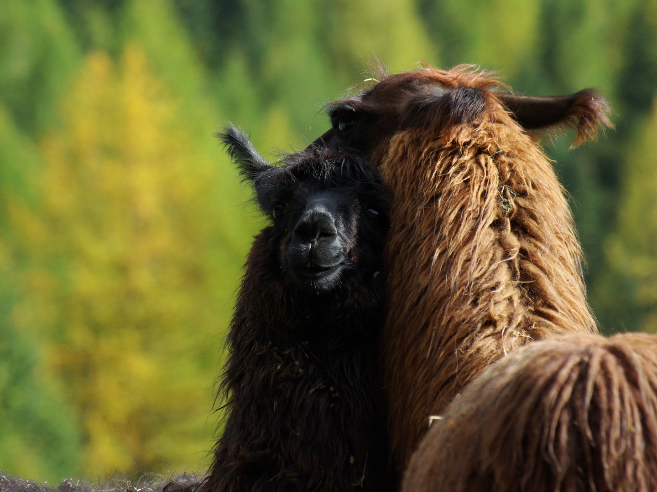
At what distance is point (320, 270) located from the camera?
4.97 meters

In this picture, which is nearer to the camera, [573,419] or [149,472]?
[573,419]

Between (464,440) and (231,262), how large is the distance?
4850 cm

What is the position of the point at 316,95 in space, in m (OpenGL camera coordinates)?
(-0.67, 8.62, -79.70)

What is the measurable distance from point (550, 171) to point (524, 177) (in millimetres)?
441

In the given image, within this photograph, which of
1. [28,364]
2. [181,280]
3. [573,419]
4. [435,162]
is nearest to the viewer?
[573,419]

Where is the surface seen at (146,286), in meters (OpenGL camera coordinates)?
(-5.96, -1.34, -45.59)

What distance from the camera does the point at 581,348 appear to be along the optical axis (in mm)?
3076

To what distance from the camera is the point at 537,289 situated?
4462 mm

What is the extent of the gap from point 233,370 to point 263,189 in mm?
829

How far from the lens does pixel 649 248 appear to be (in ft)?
247

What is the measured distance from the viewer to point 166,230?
157 feet

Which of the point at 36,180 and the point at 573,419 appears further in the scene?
the point at 36,180

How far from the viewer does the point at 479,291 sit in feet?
14.7

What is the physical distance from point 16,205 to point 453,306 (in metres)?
47.6

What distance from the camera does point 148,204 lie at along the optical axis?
153ft

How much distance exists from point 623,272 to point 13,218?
119ft

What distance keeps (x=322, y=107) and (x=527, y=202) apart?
9.38ft

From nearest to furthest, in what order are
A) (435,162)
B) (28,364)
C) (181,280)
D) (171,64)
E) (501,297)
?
(501,297) → (435,162) → (28,364) → (181,280) → (171,64)

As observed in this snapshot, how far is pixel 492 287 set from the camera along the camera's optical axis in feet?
14.6

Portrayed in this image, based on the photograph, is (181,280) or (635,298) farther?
(635,298)

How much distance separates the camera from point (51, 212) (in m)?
47.7

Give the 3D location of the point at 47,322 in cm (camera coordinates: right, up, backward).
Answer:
(-954, -260, -4729)
